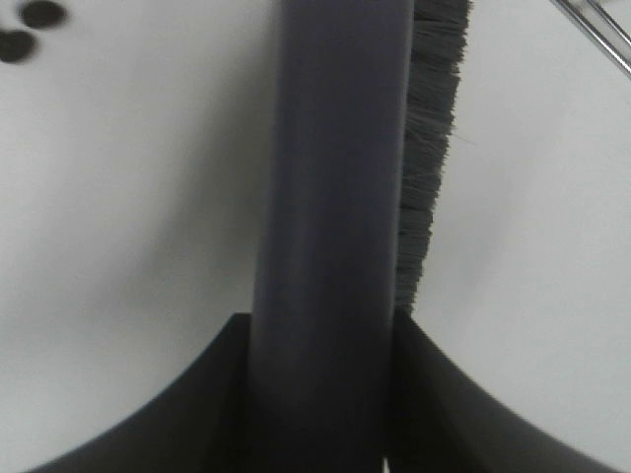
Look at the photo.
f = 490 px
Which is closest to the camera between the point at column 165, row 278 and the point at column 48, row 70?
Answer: the point at column 48, row 70
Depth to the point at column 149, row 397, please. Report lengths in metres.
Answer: ~0.158 m
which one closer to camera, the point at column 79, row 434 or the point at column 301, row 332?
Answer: the point at column 301, row 332
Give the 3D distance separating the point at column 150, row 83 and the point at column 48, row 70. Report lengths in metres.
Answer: ~0.025 m
